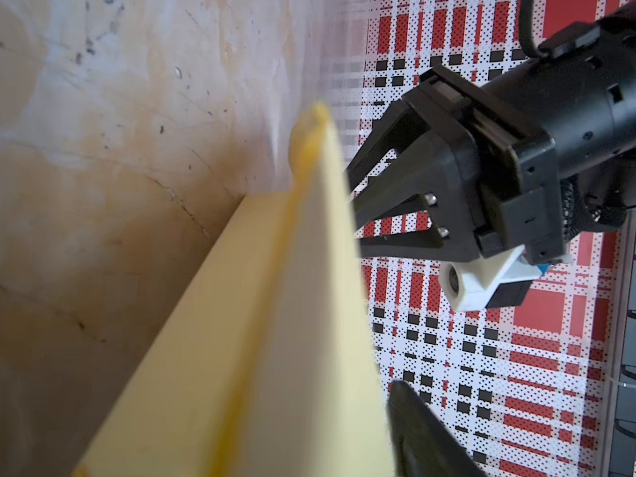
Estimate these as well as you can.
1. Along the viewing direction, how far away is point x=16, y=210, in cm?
6 cm
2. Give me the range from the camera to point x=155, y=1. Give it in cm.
10 cm
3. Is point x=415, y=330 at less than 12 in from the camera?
No
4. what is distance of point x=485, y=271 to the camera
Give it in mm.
206 mm
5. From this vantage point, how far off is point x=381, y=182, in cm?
15 cm
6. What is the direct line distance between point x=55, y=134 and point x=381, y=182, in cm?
13 cm
